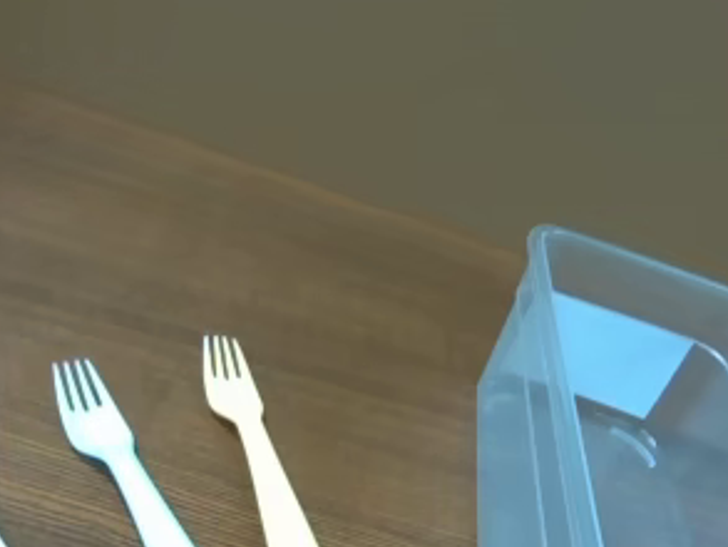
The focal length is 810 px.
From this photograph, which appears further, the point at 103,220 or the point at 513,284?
the point at 513,284

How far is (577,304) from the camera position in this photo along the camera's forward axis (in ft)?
1.430

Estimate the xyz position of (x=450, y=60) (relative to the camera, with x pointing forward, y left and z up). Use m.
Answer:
(0.574, -0.060, 0.146)

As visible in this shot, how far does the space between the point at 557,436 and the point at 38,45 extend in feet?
1.618

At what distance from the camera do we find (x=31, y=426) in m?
0.324

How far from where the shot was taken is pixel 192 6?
0.573 m

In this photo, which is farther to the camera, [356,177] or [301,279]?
[356,177]

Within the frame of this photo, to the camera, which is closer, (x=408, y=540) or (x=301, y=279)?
(x=408, y=540)

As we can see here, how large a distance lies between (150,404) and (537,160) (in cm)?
36.0

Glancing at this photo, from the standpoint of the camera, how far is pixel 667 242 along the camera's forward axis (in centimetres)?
62.4

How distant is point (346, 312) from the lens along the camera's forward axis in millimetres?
479

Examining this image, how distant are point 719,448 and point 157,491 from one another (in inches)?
11.63

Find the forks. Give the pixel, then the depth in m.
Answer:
[152, 545], 0.287 m

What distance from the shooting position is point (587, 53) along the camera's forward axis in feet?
1.847

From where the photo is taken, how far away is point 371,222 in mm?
597

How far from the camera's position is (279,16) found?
571mm

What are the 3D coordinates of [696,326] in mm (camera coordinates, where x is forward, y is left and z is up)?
(432, -177, -29)

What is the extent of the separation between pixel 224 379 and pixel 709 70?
394mm
